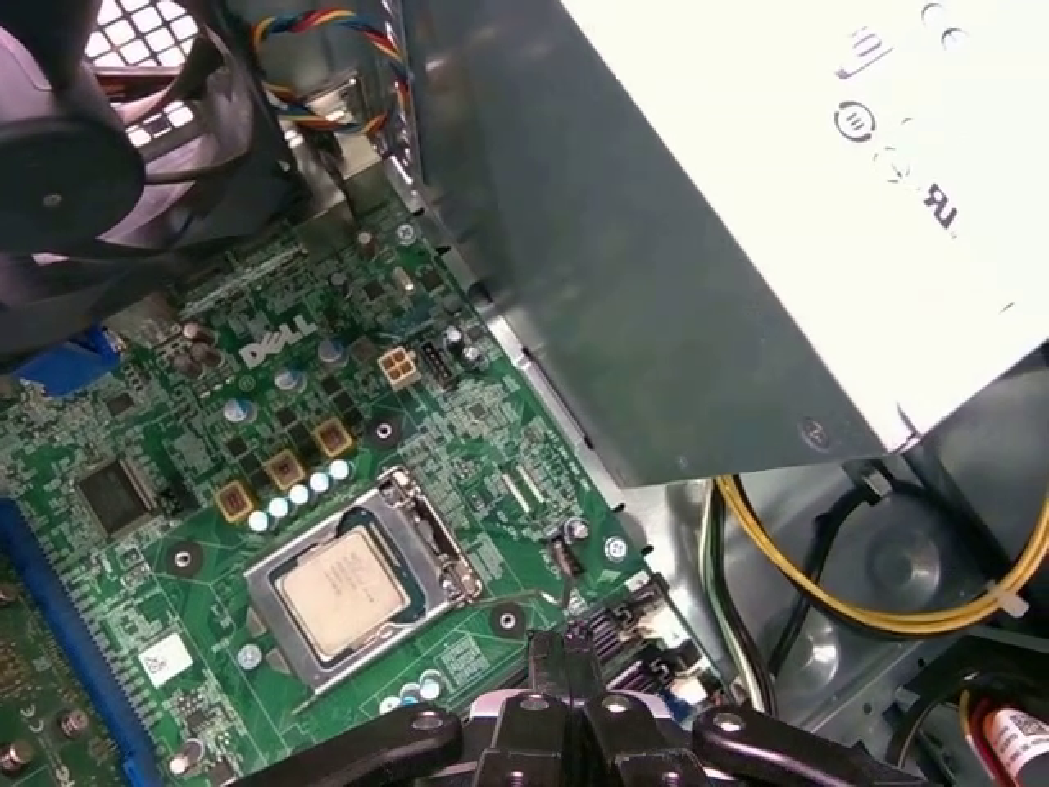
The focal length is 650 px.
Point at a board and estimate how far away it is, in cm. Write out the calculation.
Pixel: (154, 586)
Opposite edges: (99, 645), (516, 369)
Apparent size = sqrt((516 - 99)**2 + (645 - 369)**2) = 500 px
Real size ~ 15.9 cm
Depth = focal length * real size / apparent size = 650 * 15.9 / 500 = 20.7 cm
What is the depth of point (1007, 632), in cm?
21.6
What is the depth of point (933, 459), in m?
0.23
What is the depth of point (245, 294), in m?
0.22
